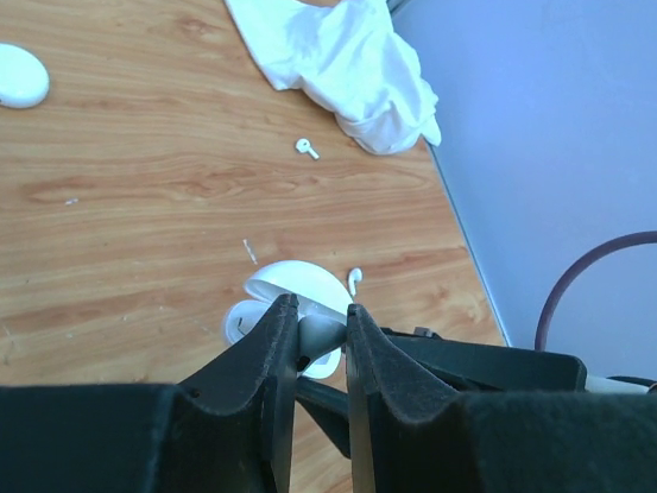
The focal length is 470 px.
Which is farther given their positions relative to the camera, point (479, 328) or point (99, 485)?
point (479, 328)

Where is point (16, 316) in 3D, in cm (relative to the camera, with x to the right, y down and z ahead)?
(-20.6, 4.6, 29.9)

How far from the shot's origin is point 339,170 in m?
0.57

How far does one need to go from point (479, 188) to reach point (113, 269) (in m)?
0.60

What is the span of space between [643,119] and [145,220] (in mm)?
618

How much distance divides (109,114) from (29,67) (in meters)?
0.07

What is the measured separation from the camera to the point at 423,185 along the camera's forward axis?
2.231ft

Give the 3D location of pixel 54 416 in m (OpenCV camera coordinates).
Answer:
(-0.020, 0.012, 0.032)

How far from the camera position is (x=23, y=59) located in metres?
0.34

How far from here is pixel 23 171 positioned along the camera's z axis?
33.5 cm

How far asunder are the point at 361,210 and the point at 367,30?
0.689 ft

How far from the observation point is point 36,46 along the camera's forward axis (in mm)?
376

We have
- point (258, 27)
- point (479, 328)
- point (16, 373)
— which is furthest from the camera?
point (479, 328)

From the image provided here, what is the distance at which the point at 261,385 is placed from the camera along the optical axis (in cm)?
8.0

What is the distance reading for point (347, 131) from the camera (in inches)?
23.34

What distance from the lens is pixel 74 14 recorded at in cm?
40.9

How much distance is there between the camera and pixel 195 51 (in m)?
0.49

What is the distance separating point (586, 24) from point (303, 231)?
49.7cm

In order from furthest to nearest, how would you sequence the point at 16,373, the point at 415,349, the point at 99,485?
the point at 16,373 → the point at 415,349 → the point at 99,485

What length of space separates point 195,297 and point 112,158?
13.5cm

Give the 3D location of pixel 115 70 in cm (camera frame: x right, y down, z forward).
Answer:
(-19.2, -15.9, 41.6)

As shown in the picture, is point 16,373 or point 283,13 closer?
point 16,373

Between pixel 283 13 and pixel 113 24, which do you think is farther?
pixel 283 13
